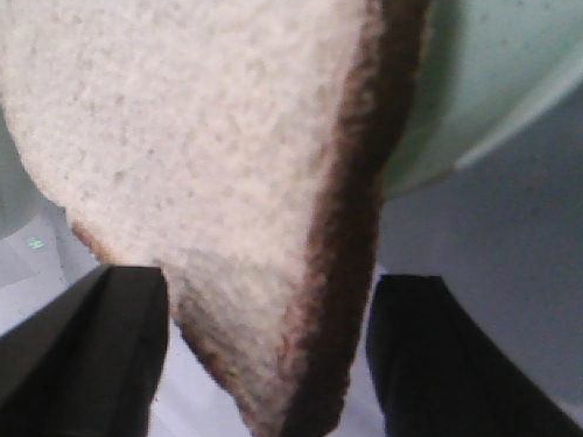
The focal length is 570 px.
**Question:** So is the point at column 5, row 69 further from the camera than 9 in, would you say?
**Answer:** no

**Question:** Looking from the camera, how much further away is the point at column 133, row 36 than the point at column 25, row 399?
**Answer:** 1.7 in

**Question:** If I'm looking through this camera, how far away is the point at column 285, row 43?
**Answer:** 3.4 in

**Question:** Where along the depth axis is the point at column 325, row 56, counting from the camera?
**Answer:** 3.2 in

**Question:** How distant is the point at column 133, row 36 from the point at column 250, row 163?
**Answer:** 1.7 in

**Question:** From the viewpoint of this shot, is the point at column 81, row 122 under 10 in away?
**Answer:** yes

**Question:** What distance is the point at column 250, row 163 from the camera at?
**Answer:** 3.9 in

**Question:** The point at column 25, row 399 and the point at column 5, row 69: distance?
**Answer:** 4.9 in

